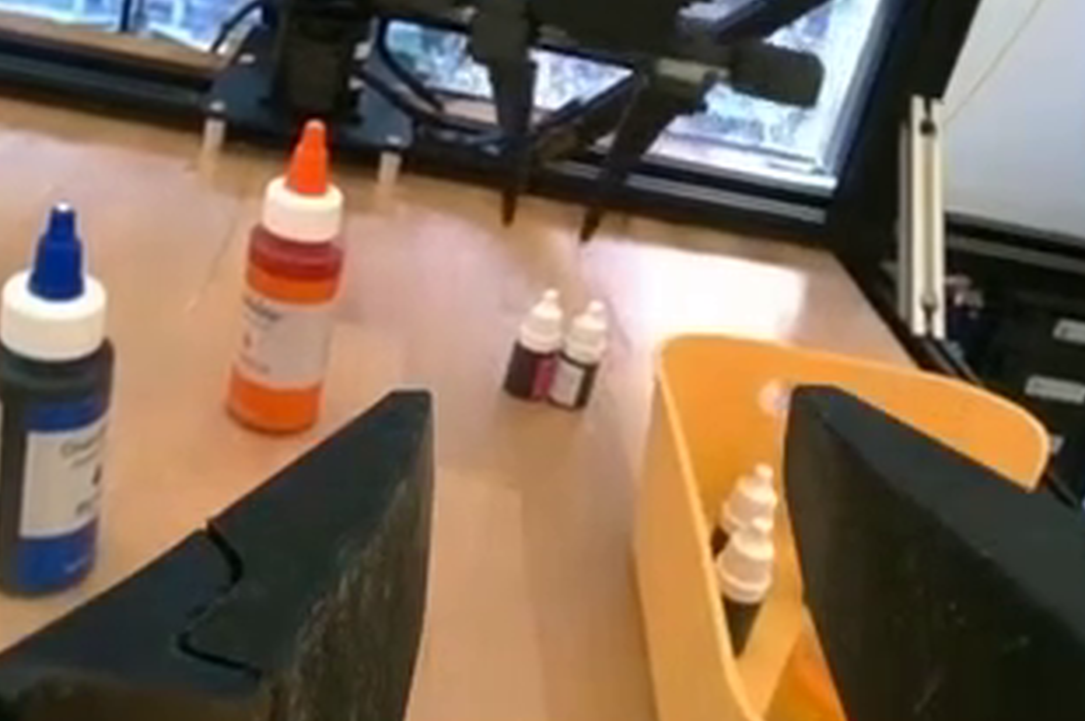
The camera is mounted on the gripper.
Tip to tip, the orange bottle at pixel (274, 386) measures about 12.0 cm.
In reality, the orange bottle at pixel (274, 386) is 3.4 cm wide.
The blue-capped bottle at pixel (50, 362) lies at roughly 30.8 cm from the camera.
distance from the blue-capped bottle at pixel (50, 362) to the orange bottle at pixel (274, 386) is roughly 13.1 cm
